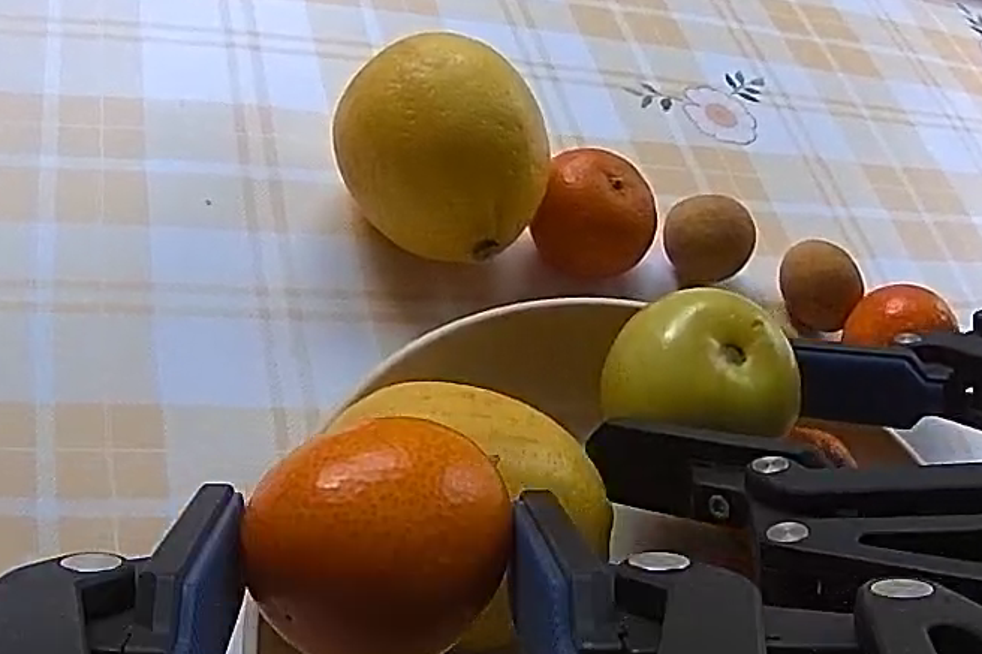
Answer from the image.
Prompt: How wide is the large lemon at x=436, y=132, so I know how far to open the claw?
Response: 5.3cm

